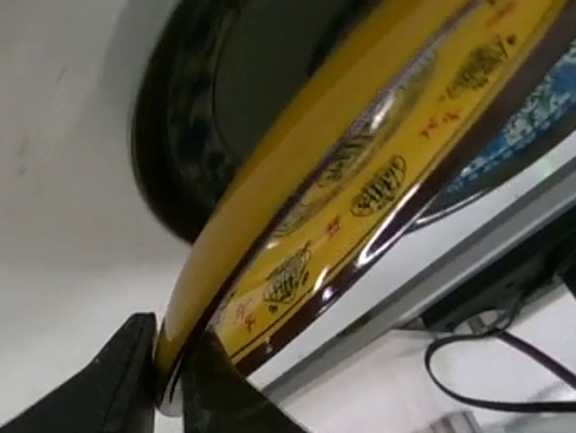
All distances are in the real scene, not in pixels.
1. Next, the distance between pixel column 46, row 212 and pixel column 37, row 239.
0.5in
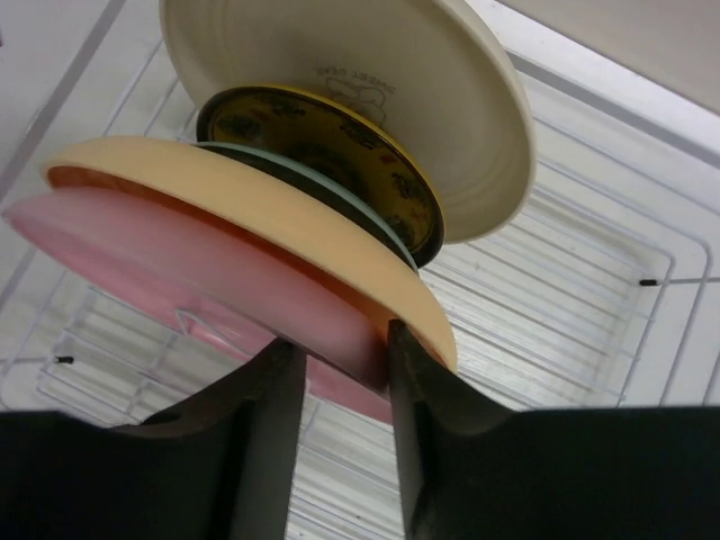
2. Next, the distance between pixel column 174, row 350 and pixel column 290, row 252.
8.6in
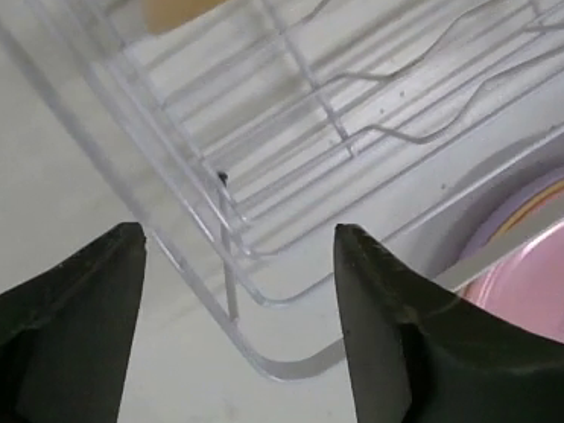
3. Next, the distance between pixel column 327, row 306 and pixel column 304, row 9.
6.7in
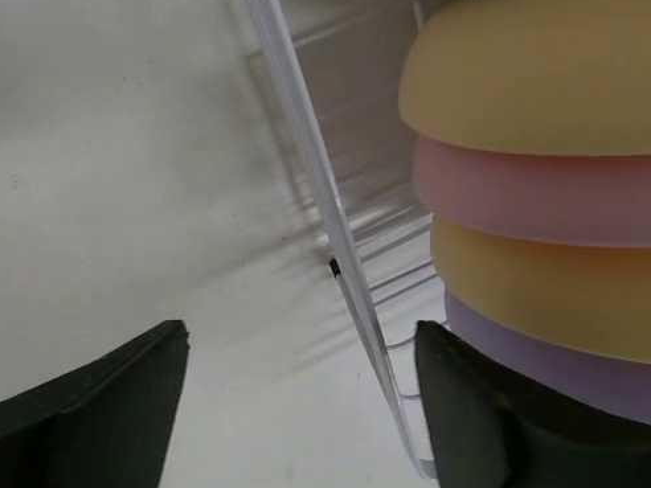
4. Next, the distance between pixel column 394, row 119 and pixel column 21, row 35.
6.0in
